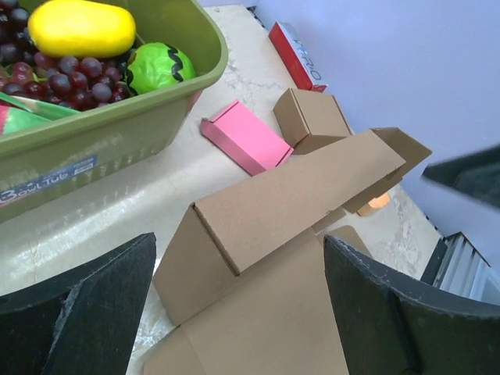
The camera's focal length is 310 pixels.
**Which horizontal direction in the image must a gripper holding the cardboard rectangle seen at (230, 230) go to deliver it to the yellow mango-shaped fruit seen at (65, 27), left or right?
Options: right | left**
left

**If you average the pixel positions of the cardboard rectangle seen at (230, 230) and the yellow mango-shaped fruit seen at (65, 27), is the result to the left or right of the yellow mango-shaped fruit seen at (65, 27)?
Options: right | left**
right

**If I tell someone to run a cable straight from the camera to one object, which needs more cable, the cardboard rectangle seen at (230, 230) or the yellow mango-shaped fruit seen at (65, 27)?
Options: the cardboard rectangle | the yellow mango-shaped fruit**
the yellow mango-shaped fruit

**Trimming the image from the bottom edge upward, which of the yellow mango-shaped fruit seen at (65, 27) or the cardboard rectangle seen at (230, 230) stays visible longer?
Options: the cardboard rectangle | the yellow mango-shaped fruit**
the yellow mango-shaped fruit

**Assuming the yellow mango-shaped fruit seen at (65, 27) and the cardboard rectangle seen at (230, 230) were identical in real size, which would cover more pixels, the cardboard rectangle seen at (230, 230) or the yellow mango-shaped fruit seen at (65, 27)?
Options: the yellow mango-shaped fruit | the cardboard rectangle**
the cardboard rectangle

